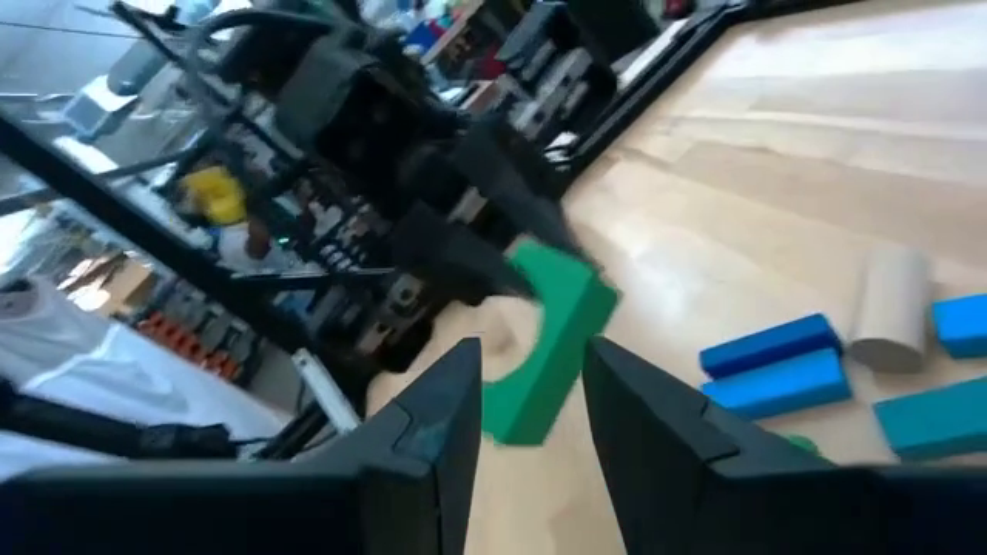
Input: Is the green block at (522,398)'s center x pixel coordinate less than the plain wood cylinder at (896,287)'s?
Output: yes
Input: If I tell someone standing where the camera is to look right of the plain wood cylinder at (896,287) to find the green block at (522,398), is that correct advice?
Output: no
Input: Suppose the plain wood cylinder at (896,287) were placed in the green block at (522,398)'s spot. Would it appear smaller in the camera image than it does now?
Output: no
